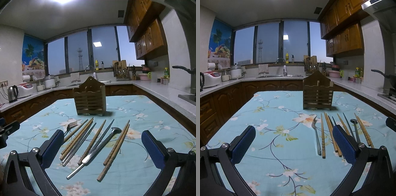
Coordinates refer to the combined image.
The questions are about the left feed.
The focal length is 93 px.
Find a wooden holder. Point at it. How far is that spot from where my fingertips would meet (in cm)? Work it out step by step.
Where the fingertips would meet: pixel (102, 129), depth: about 12.9 cm
Wooden holder: pixel (89, 99), depth: about 42.9 cm
Forward = object depth - fingertip depth = 42.9 - 12.9 = 30.0 cm
Right of the fingertips: about -6.0 cm
Down from the fingertips: about -5.6 cm
Distance = sqrt(forward^2 + right^2 + down^2) = sqrt(30.0^2 + (-6.0)^2 + (-5.6)^2) = 31.1 cm
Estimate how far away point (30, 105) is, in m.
1.028
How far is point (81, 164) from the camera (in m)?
0.176
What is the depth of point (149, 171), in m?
0.134
